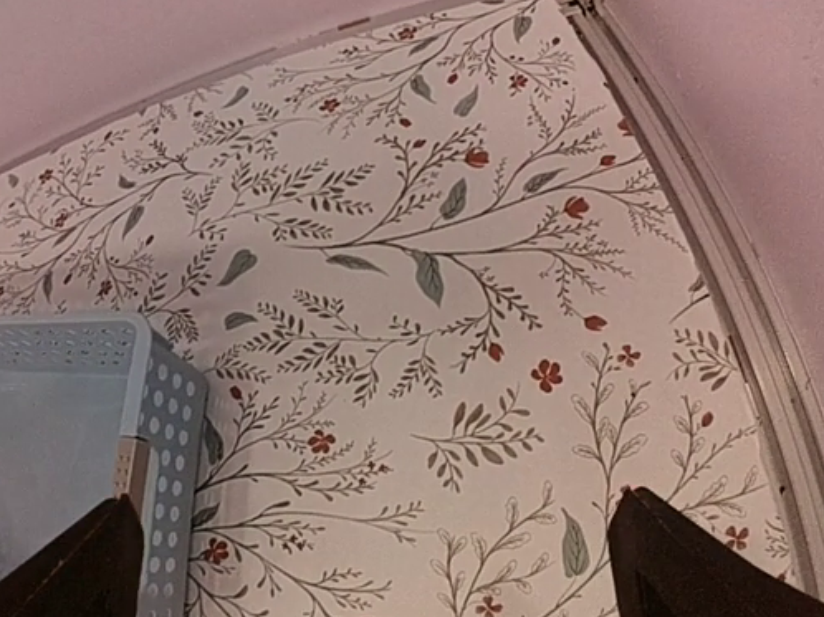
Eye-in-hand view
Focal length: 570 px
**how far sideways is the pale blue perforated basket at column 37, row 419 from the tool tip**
0.243 m to the left

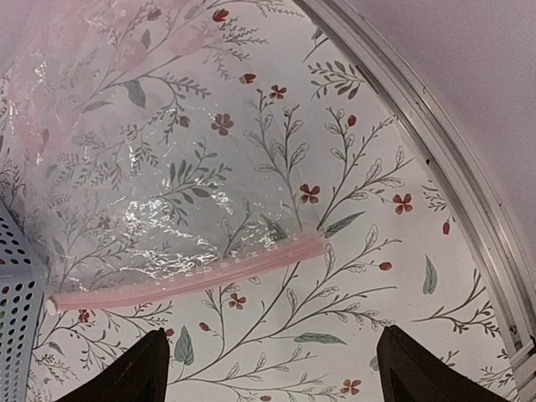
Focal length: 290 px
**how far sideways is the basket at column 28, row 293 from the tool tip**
0.227 m to the left

